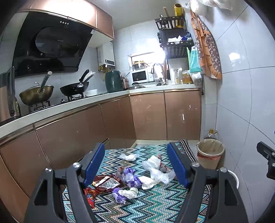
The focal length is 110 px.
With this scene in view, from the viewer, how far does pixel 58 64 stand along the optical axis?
814 mm

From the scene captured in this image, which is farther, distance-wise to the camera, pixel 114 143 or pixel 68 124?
pixel 114 143

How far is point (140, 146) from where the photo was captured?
1.470 meters

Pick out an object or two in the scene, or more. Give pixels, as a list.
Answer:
- zigzag rug (154,206)

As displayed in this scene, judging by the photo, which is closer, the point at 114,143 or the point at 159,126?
the point at 114,143

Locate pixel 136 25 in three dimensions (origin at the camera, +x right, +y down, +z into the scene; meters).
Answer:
(0.010, -1.782, 1.538)

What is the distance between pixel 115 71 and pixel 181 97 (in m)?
0.948

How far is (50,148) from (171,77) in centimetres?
179.3

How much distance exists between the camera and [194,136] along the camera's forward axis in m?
1.210

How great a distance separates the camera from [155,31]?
1.492 meters

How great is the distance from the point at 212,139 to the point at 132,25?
92.12 inches

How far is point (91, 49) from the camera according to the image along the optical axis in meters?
1.357

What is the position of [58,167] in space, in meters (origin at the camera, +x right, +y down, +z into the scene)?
(-0.445, 0.298, 0.425)

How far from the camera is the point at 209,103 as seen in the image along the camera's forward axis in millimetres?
885

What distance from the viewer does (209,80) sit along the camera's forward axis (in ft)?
2.679

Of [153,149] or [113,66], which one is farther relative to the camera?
[113,66]

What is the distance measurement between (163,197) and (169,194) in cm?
2.4

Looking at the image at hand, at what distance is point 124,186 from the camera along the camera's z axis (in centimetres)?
33.6
